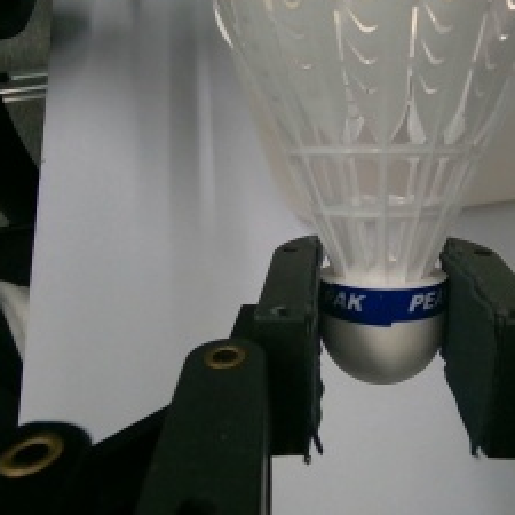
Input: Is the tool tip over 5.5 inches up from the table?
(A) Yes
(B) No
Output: (A)
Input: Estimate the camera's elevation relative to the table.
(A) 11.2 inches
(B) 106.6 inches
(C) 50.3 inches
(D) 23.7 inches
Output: (A)
